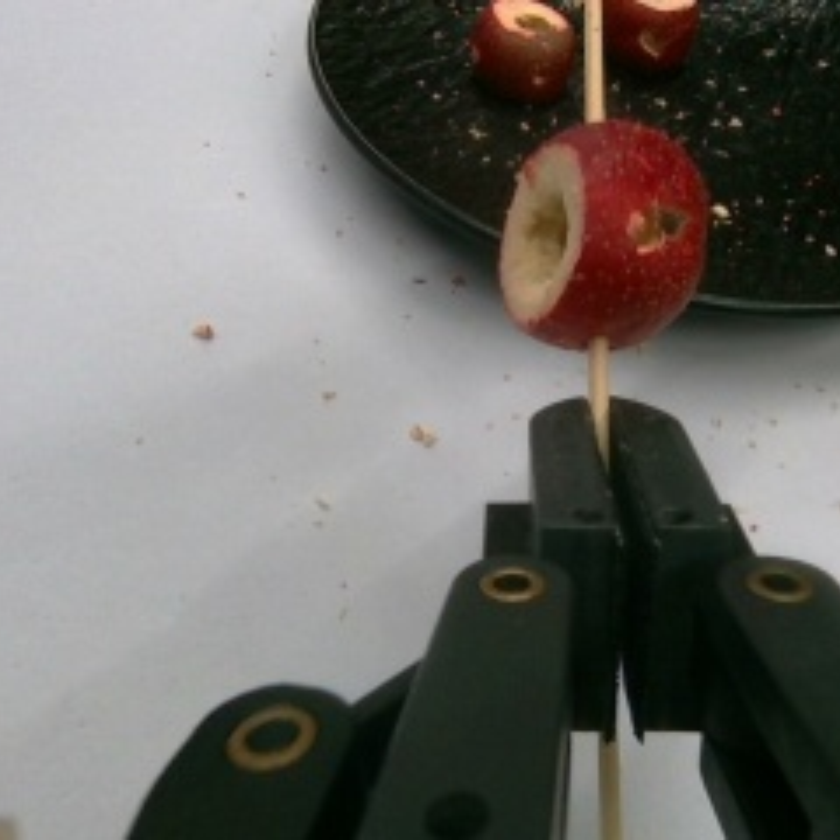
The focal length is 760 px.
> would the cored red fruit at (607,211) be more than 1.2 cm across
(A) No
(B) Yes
B
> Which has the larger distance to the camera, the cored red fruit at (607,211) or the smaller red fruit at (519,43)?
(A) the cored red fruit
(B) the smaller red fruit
B
